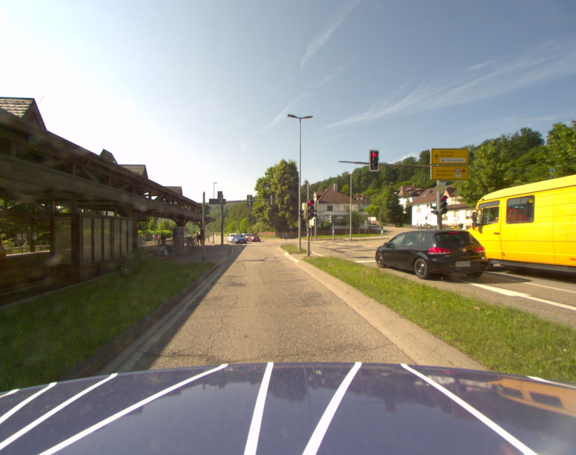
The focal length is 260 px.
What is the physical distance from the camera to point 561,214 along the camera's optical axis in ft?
22.8

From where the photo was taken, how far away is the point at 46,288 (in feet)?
28.6

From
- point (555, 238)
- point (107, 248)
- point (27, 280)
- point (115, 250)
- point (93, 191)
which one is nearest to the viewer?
point (555, 238)

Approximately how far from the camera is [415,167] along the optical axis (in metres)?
16.8

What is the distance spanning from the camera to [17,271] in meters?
12.2

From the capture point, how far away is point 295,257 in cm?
1621

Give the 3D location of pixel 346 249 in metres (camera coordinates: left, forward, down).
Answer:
(-4.55, 21.28, 1.80)

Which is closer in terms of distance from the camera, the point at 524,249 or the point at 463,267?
the point at 463,267

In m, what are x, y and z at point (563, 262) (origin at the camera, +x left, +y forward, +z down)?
(-6.71, 6.87, 0.87)

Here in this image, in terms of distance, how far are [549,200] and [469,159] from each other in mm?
10872

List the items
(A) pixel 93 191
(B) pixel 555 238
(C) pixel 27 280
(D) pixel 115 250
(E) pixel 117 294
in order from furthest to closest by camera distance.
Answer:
1. (C) pixel 27 280
2. (D) pixel 115 250
3. (A) pixel 93 191
4. (B) pixel 555 238
5. (E) pixel 117 294

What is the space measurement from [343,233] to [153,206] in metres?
44.7

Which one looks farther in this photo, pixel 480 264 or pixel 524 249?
pixel 524 249

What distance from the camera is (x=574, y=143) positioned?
49.6 feet

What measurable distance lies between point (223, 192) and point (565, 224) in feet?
93.1

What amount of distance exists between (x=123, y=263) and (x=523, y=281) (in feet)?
45.6

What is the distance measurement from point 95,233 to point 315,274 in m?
7.78

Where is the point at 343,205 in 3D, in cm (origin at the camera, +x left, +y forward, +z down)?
(-1275, 6322, -514)

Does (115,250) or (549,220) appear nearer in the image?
(549,220)

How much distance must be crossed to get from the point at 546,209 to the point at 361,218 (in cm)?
4741

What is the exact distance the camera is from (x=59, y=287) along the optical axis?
7485 millimetres

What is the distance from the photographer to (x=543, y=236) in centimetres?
731

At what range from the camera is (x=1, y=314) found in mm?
5990
